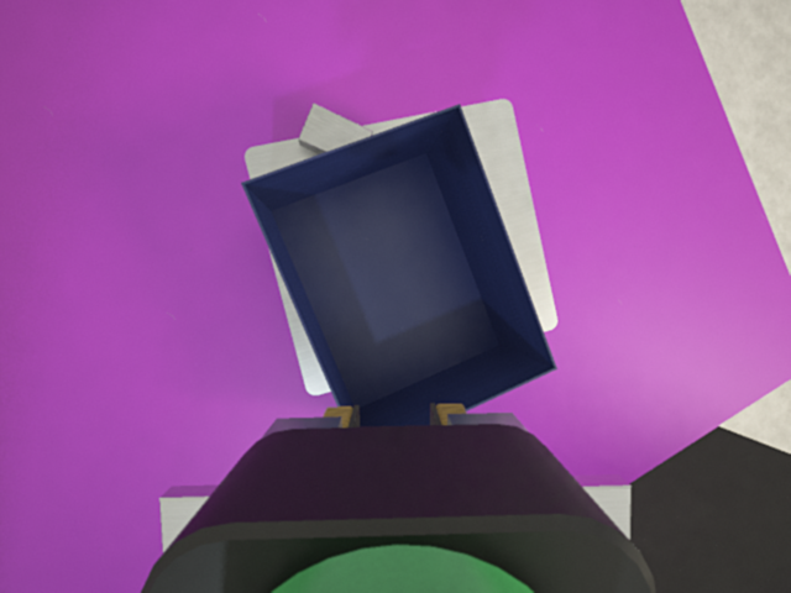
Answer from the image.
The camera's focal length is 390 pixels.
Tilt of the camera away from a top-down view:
9°
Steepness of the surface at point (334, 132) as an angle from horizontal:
0°
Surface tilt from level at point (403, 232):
0°
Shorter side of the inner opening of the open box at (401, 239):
15.6 centimeters
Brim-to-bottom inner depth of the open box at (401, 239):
10.2 centimeters
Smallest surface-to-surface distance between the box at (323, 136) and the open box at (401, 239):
0.4 centimeters
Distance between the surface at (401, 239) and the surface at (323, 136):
11.5 centimeters
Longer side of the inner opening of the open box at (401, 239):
20.2 centimeters
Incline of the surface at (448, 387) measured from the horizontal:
90°
